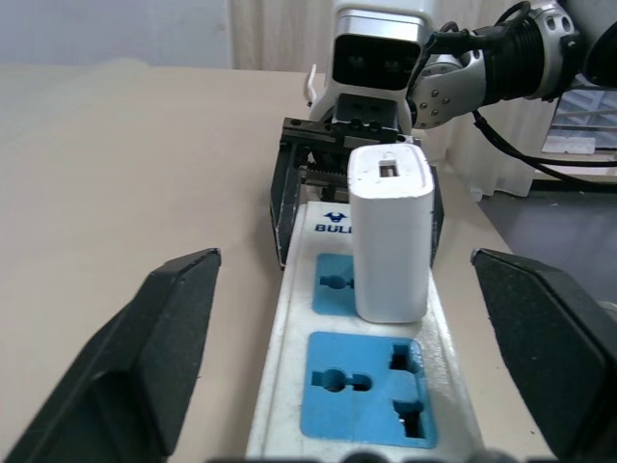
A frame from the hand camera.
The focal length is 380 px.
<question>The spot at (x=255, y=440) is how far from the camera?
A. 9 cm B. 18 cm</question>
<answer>A</answer>
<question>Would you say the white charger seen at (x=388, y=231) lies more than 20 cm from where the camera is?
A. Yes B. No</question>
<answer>B</answer>
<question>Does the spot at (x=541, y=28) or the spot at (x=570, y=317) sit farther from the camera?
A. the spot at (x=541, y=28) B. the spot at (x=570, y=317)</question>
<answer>A</answer>
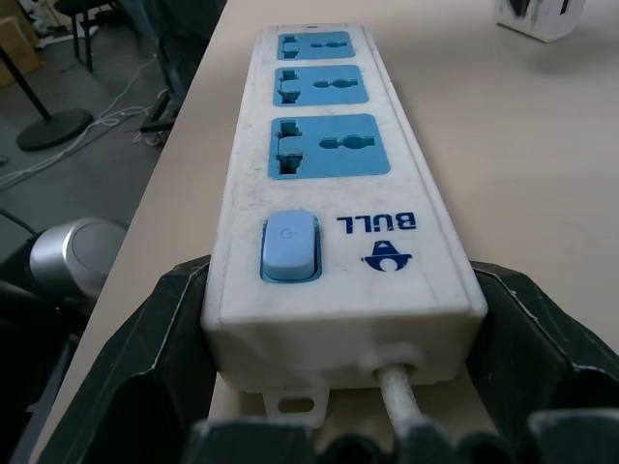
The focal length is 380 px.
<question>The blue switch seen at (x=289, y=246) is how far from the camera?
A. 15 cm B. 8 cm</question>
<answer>B</answer>
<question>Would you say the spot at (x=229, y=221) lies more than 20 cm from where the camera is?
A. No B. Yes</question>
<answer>A</answer>
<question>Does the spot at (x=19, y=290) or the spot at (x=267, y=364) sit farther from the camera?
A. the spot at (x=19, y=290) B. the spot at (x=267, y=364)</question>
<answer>A</answer>
